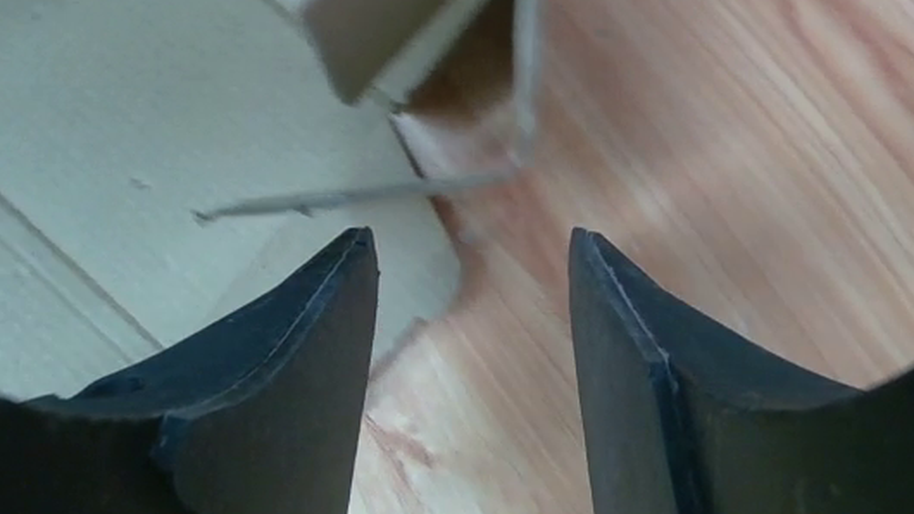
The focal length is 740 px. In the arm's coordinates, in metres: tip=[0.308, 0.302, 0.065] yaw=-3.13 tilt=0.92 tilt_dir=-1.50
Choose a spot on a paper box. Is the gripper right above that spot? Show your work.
Paper box: pixel (92, 81)
Spot straight below the gripper: (464, 238)
Gap right in the picture ≈ -0.105 m
Gap up in the picture ≈ 0.044 m
Picture right, in the arm's axes = (cos(yaw), sin(yaw)) = (cos(-3.13), sin(-3.13)) = (-1.000, -0.012)
Picture up, in the arm's axes = (-sin(yaw), cos(yaw)) = (0.012, -1.000)
Move = gap right × picture right + gap up × picture up = -0.105 × (-1.000, -0.012) + 0.044 × (0.012, -1.000) = (0.106, -0.043) m
New position = tip + move = (0.308, 0.302) + (0.106, -0.043) = (0.414, 0.259) m
Length of the move = √(0.106² + (-0.043)²) = 0.114 m
Lined up (within 0.02 m)? 0.114 ≥ 0.02, so no
